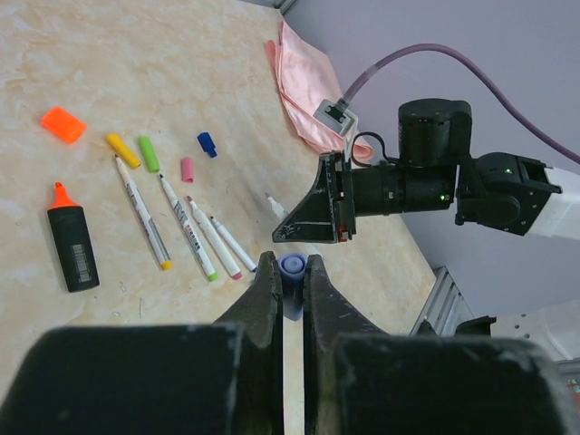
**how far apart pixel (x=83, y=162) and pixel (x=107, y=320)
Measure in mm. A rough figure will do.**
156

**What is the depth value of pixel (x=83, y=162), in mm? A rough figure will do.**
347

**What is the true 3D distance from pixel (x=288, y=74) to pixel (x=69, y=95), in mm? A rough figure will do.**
422

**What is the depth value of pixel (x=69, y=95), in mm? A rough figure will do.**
365

